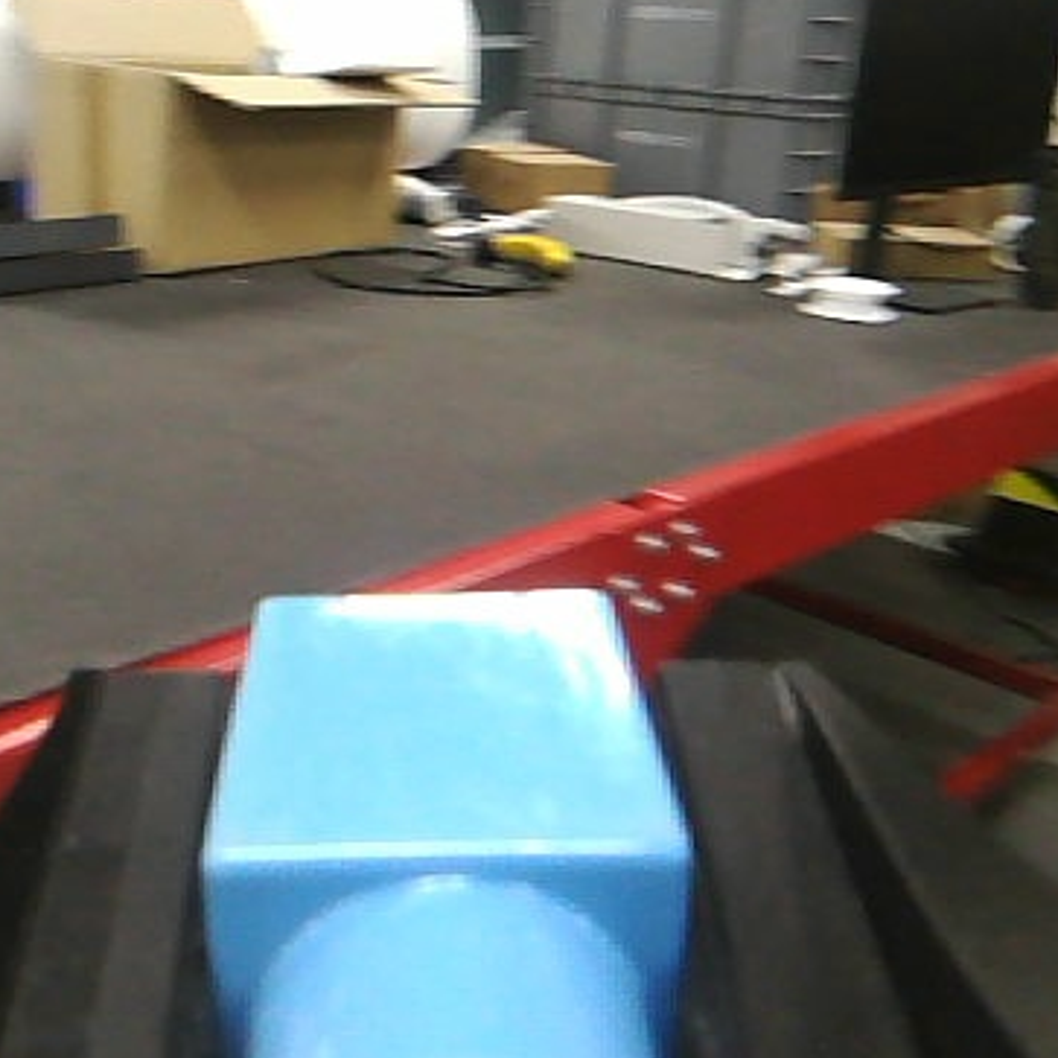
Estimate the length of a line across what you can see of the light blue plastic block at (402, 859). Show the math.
Actual size ≈ 3.0 cm
Edges: (205, 859), (689, 859)
Apparent size = 689 − 205 = 484 px
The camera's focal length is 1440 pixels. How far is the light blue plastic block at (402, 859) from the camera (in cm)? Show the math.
Depth = focal length × actual size / apparent size = 1440 × 3.0 / 484 = 8.9 cm
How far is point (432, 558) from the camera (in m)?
0.964
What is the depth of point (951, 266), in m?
2.026
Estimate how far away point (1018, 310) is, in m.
1.776
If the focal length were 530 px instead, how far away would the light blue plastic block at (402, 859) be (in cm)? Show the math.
Depth = focal length × actual size / apparent size = 530 × 3.0 / 484 = 3.3 cm
